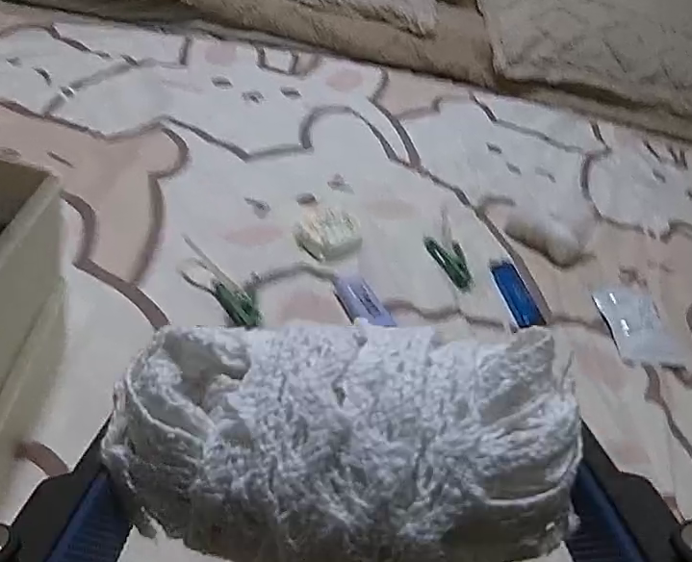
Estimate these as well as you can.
### Depth reading at point 603,60, in cm? A rough figure will do.
around 89 cm

### distance point 98,546 and point 175,249
[cm] A rough figure will do.
around 36 cm

### How far from the camera would you say point 177,513 is, in cm? A rough figure will do.
around 9 cm

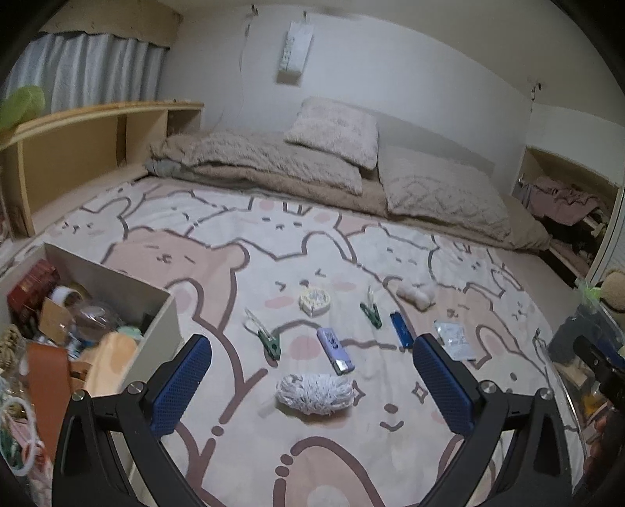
### Depth reading at point 281,216, in cm? A rough figure will do.
around 67 cm

### distance point 281,216 and point 288,243
[cm] A rough figure will do.
around 15 cm

### How far from the camera would you say point 392,267 is, in cm? A rough figure will do.
around 55 cm

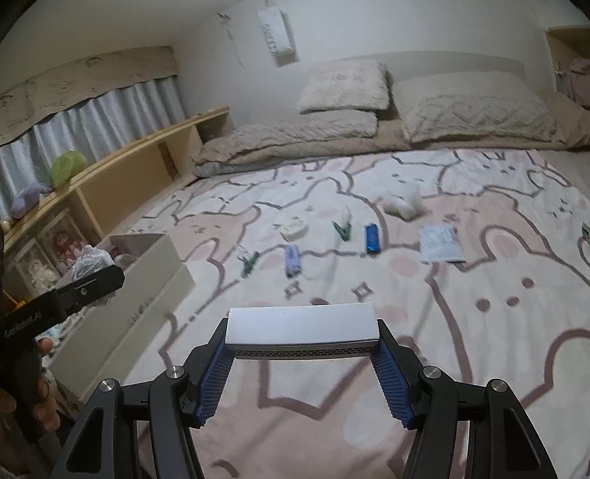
### Depth reading at point 276,190, in cm? A rough figure will do.
around 73 cm

### distance point 164,211 and point 276,190
[cm] A rough figure will do.
around 47 cm

### How far from the camera would you say point 171,169 is, in cm? A rough figure will do.
around 128 cm

